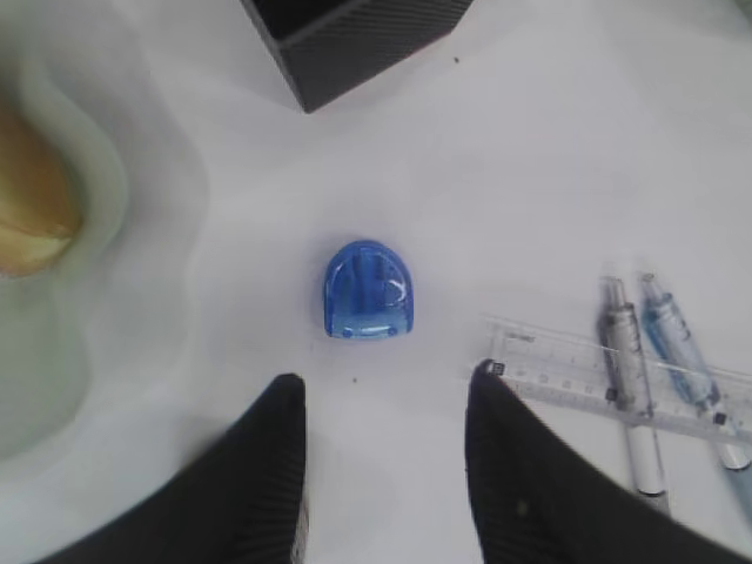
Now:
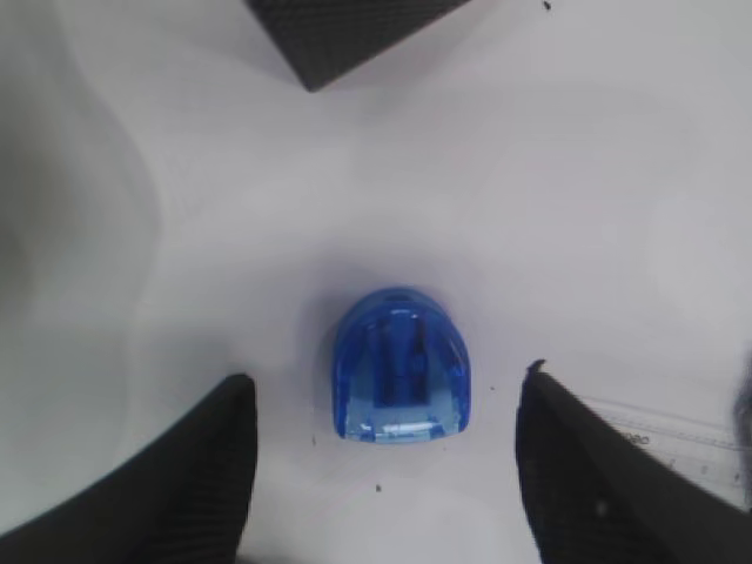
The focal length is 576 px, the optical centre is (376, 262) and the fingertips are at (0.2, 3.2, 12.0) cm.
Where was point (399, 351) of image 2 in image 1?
[366, 278]
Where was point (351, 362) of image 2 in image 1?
[335, 285]
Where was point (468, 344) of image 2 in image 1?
[412, 274]
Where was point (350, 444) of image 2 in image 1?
[335, 340]
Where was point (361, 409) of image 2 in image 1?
[342, 317]
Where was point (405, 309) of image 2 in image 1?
[370, 249]
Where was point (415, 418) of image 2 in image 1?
[378, 323]
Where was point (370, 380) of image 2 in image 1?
[348, 297]
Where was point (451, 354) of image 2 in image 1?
[401, 280]
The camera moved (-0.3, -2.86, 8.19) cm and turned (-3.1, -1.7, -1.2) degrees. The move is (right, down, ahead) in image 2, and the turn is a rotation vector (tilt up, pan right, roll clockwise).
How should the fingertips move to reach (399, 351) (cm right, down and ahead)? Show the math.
Match in image 1: (366, 278)
Lens distortion: small
Without the rotation = (366, 278) rotated by (3.1, 1.7, 1.2) degrees = (383, 247)
Disparity in y = 247 - 351 = -104 px
Pixels from centre = 247 - 262 = -15 px
Depth = (focal length × move down - pixels from centre × move ahead) / disparity = (576 × (-2.86) - (-15) × 8.19) / (-104) = (-1647.36 - (-122.85)) / (-104) = -1524.51 / (-104) = 14.7 cm
Right of the camera = (x - centre x) × depth / focal length = (399 - 376) × 14.7 / 576 = 0.6 cm
Down from the camera = (y - centre y) × depth / focal length = (351 - 262) × 14.7 / 576 = 2.3 cm
Offset = (right, down, depth) - fingertips = (0.6, 2.3, 14.7) - (0.2, 3.2, 12.0) = (0.4, -0.9, 2.7) cm
Would closing now pinch that exact spot? no
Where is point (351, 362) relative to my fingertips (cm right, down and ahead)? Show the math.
Match in image 1: (335, 285)
Lens distortion: small
Without the rotation = (335, 285) rotated by (3.1, 1.7, 1.2) degrees = (352, 253)
Disparity in y = 253 - 362 = -109 px
Pixels from centre = 253 - 262 = -9 px
Depth = (focal length × move down - pixels from centre × move ahead) / disparity = (576 × (-2.86) - (-9) × 8.19) / (-109) = (-1647.36 - (-73.71)) / (-109) = -1573.65 / (-109) = 14.4 cm
Right of the camera = (x - centre x) × depth / focal length = (351 - 376) × 14.4 / 576 = -0.6 cm
Down from the camera = (y - centre y) × depth / focal length = (362 - 262) × 14.4 / 576 = 2.5 cm
Offset = (right, down, depth) - fingertips = (-0.6, 2.5, 14.4) - (0.2, 3.2, 12.0) = (-0.8, -0.7, 2.4) cm
Would closing now pinch that exact spot? no
